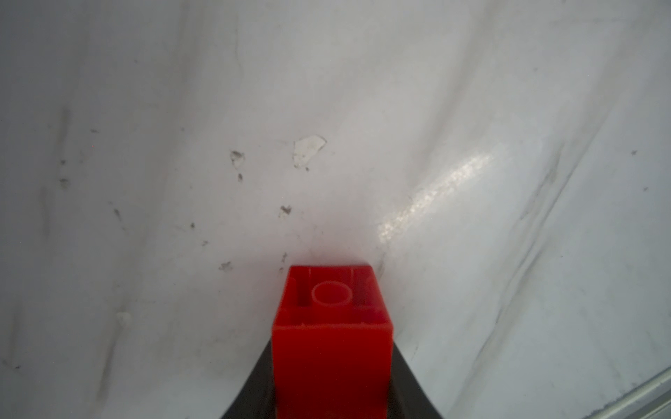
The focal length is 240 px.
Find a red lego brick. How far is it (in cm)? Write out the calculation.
Pixel: (332, 326)
Edge pixels: (272, 342), (392, 342)
Span in pixels = 392 - 272 = 120 px
True span: about 3.2 cm
Depth = focal length * true span / span in pixels = 240 * 3.2 / 120 = 6.4 cm
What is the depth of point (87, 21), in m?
0.069
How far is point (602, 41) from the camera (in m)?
0.079
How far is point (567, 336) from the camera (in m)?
0.104
